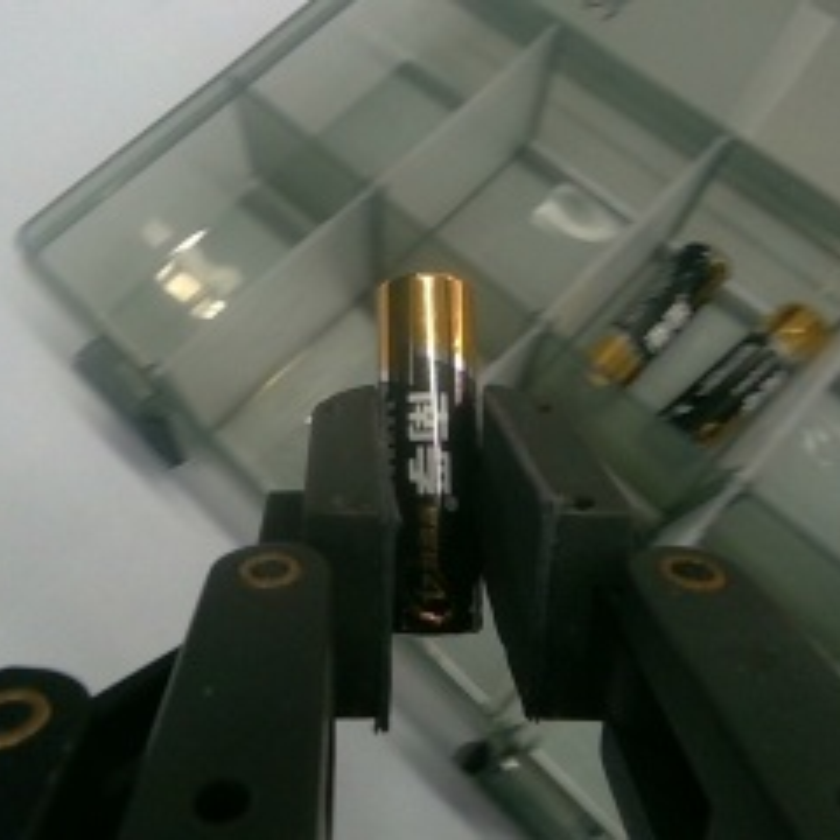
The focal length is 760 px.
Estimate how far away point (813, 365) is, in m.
0.170
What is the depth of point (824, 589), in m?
0.144
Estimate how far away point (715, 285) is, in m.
0.189
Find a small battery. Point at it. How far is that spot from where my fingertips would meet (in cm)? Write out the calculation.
Where the fingertips would meet: at (419, 463), depth: about 11.2 cm
Small battery: at (425, 302), depth: about 9.8 cm
Ahead = object depth - fingertip depth = 9.8 - 11.2 = -1.4 cm
Right of the fingertips: about 0.0 cm
Down from the fingertips: about -2.1 cm
Total distance = sqrt(ahead^2 + right^2 + down^2) = sqrt((-1.4)^2 + 0.0^2 + (-2.1)^2) = 2.5 cm
